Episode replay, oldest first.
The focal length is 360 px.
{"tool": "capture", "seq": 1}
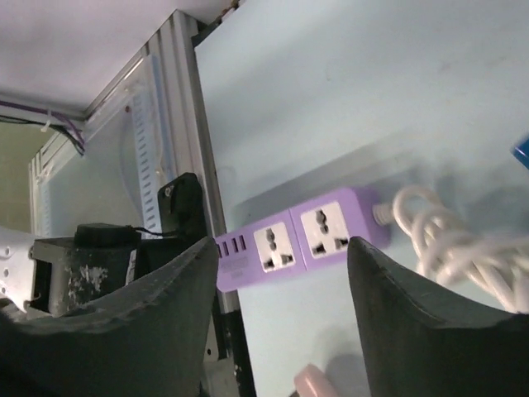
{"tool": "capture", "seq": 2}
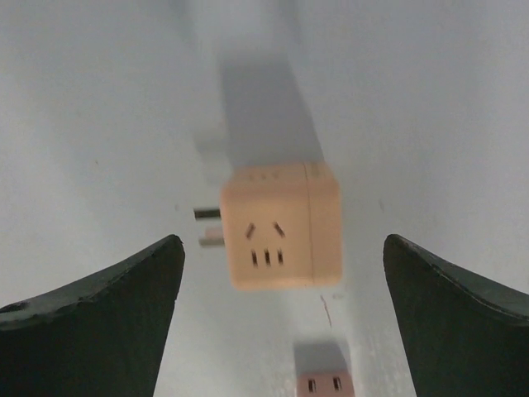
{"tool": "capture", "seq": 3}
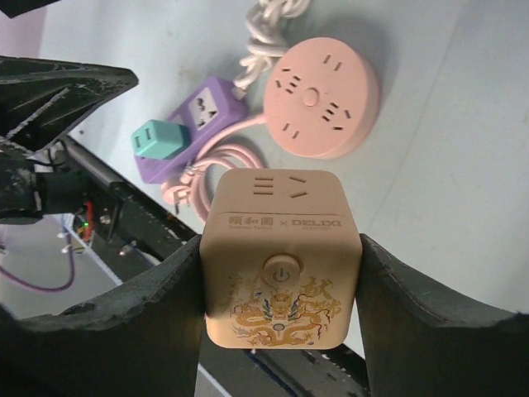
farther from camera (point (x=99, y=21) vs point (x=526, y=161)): point (x=99, y=21)
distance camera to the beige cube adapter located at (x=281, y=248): 5 inches
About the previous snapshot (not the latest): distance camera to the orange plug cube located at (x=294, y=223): 7 inches
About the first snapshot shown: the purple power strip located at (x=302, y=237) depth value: 10 inches
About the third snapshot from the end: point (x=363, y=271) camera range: 4 inches
